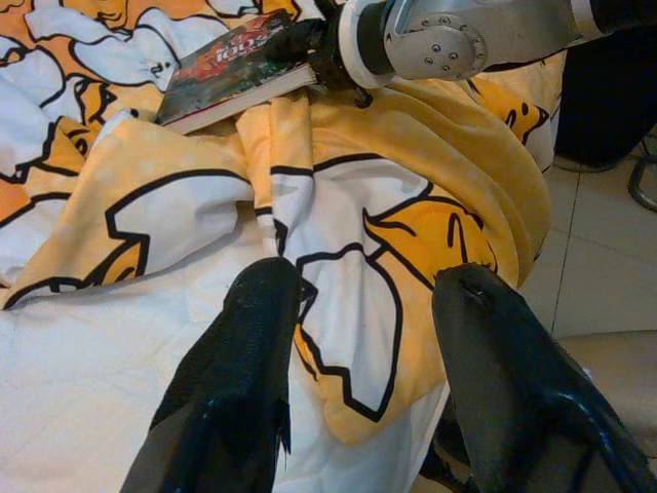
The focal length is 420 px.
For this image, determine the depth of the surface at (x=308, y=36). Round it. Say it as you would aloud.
Thirty centimetres
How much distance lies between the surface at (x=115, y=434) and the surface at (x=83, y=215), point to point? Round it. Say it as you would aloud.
Fourteen centimetres
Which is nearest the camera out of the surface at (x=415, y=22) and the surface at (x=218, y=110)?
The surface at (x=415, y=22)
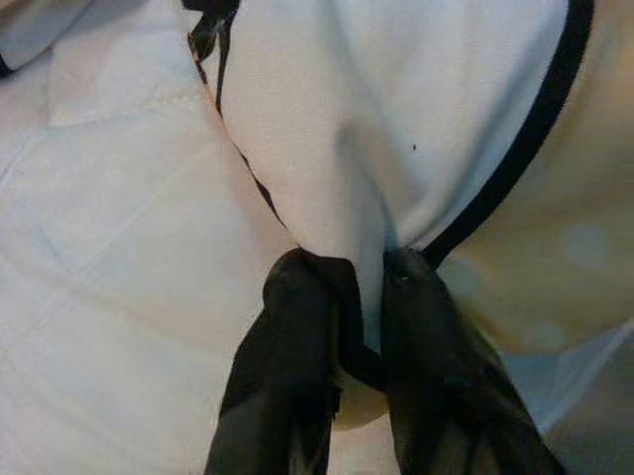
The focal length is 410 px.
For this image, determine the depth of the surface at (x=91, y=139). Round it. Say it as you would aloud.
Twelve centimetres
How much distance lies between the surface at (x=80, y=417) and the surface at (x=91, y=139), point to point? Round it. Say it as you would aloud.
Eight centimetres
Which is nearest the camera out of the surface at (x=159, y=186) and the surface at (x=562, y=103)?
The surface at (x=562, y=103)
